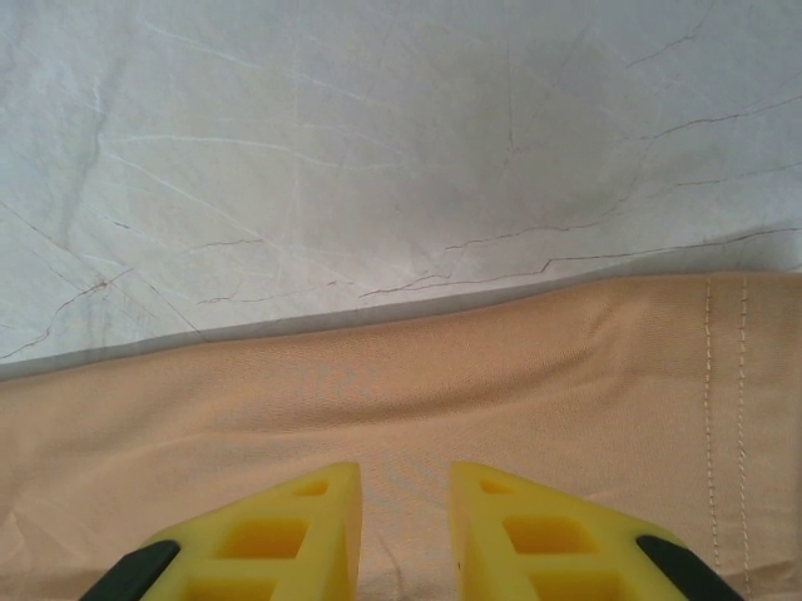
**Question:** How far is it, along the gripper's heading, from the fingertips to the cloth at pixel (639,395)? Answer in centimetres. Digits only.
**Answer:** 3.6

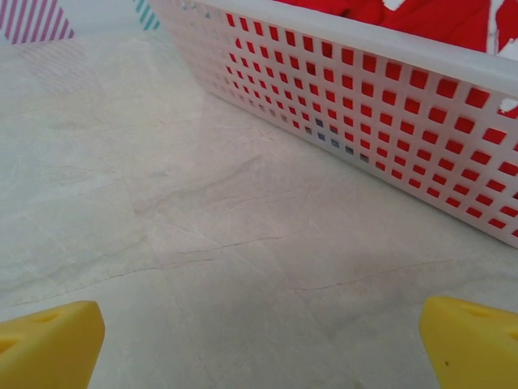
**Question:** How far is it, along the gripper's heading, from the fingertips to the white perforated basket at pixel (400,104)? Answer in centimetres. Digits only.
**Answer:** 8.2

